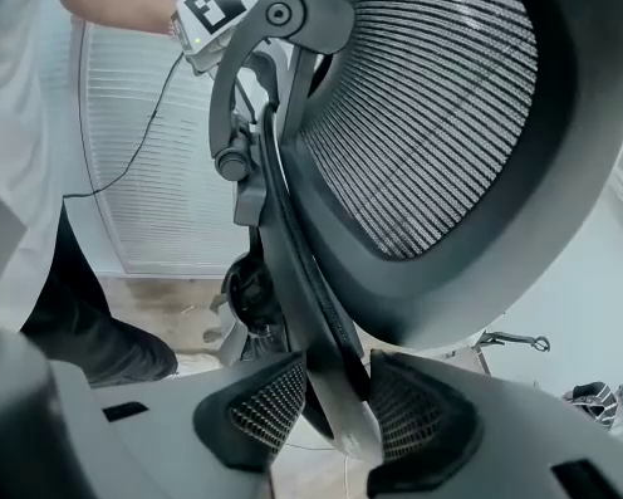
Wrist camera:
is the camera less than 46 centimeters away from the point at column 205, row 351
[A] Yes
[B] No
B
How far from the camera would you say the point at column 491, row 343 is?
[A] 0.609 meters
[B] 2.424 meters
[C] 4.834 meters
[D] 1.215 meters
D
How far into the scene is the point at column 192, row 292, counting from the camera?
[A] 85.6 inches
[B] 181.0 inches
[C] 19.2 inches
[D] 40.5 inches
D
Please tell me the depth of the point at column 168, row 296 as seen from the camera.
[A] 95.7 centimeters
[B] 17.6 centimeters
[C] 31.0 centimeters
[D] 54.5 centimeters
A
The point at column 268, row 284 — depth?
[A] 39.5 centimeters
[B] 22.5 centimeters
A
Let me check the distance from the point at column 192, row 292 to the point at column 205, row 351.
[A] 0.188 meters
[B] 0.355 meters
B
